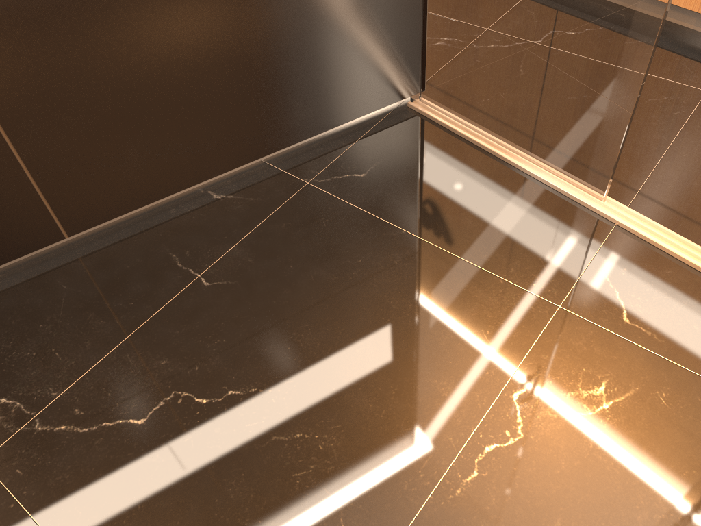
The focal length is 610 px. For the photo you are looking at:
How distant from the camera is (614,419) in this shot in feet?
5.15

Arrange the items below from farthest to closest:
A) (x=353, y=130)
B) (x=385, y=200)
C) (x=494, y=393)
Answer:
(x=353, y=130), (x=385, y=200), (x=494, y=393)

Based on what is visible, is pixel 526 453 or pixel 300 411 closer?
pixel 526 453

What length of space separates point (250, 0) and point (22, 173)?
879 mm

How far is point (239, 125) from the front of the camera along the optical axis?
84.7 inches

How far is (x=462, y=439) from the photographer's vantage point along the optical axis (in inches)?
61.5

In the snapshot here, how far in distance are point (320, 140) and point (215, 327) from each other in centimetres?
94

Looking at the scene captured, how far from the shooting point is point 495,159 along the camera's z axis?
2275 mm

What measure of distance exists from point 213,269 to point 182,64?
66 centimetres

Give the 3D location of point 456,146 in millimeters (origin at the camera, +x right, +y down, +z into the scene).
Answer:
(408, -447, 2341)

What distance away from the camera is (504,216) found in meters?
2.08

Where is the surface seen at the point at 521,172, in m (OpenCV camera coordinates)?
(0.62, -0.33, 2.22)

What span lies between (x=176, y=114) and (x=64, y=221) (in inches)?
20.7

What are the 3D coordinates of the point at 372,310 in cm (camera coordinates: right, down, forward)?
(7, 15, 185)

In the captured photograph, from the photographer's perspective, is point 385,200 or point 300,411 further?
point 385,200

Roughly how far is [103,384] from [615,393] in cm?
142

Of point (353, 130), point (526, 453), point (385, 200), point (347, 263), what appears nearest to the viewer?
point (526, 453)

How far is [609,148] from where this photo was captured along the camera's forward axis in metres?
1.93

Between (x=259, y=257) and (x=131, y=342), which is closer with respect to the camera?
(x=131, y=342)

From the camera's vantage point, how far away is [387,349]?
176cm

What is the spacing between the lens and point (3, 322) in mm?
1926

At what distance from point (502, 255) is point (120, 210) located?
131cm

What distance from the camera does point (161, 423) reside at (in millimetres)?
1653
